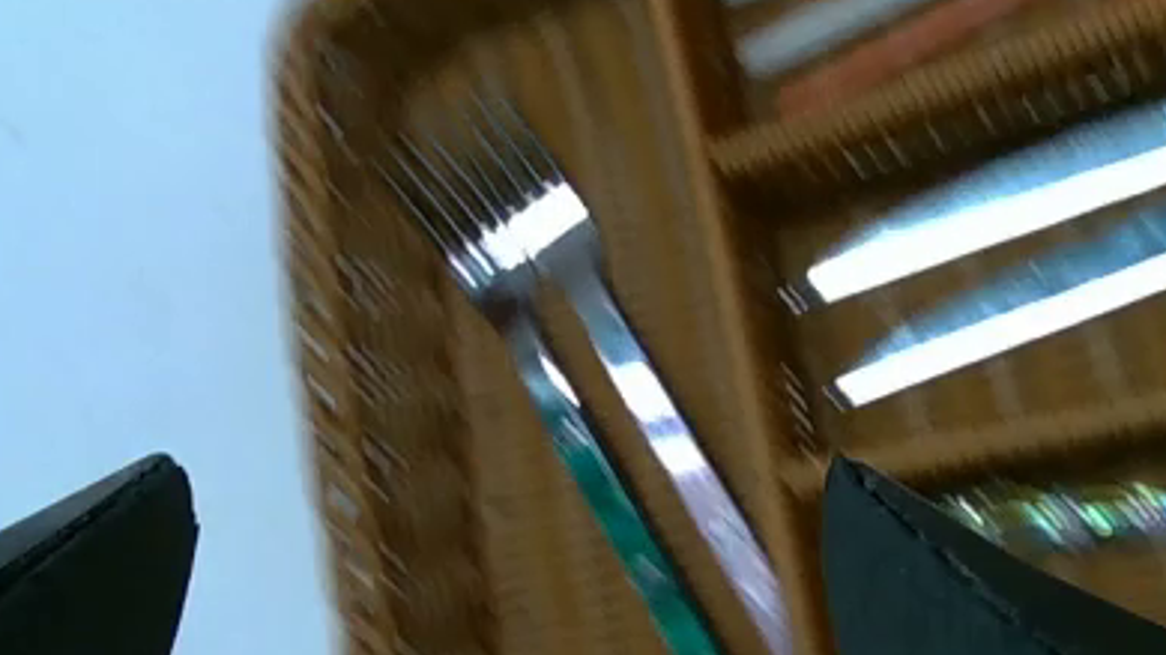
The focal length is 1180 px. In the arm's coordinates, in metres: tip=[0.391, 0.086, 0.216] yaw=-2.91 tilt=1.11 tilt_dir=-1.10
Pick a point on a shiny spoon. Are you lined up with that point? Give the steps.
Shiny spoon: at (1152, 506)
Where the gripper would land if lowered vertically: (792, 520)
Gap right in the image ≈ 0.079 m
Gap up in the image ≈ 0.004 m
Image right, in the arm's axes = (cos(yaw), sin(yaw)) = (cos(-2.91), sin(-2.91)) = (-0.973, -0.230)
Image up, in the arm's axes = (-sin(yaw), cos(yaw)) = (0.230, -0.973)
Move = gap right × image right + gap up × image up = 0.079 × (-0.973, -0.230) + 0.004 × (0.230, -0.973) = (-0.076, -0.022) m
Goal = tip + move = (0.391, 0.086) + (-0.076, -0.022) = (0.315, 0.064) m
Length of the move = √((-0.076)² + (-0.022)²) = 0.079 m
Lined up (within 0.02 m)? 0.079 ≥ 0.02, so no
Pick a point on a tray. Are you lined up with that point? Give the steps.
Tray: at (375, 518)
Where the gripper would land if lowered vertically: (792, 520)
Gap right in the image ≈ -0.123 m
Gap up in the image ≈ 0.002 m
Image right, in the arm's axes = (cos(yaw), sin(yaw)) = (cos(-2.91), sin(-2.91)) = (-0.973, -0.230)
Image up, in the arm's axes = (-sin(yaw), cos(yaw)) = (0.230, -0.973)
Move = gap right × image right + gap up × image up = -0.123 × (-0.973, -0.230) + 0.002 × (0.230, -0.973) = (0.120, 0.026) m
Goal = tip + move = (0.391, 0.086) + (0.120, 0.026) = (0.511, 0.112) m
Length of the move = √(0.120² + 0.026²) = 0.123 m
Lined up (within 0.02 m)? 0.123 ≥ 0.02, so no
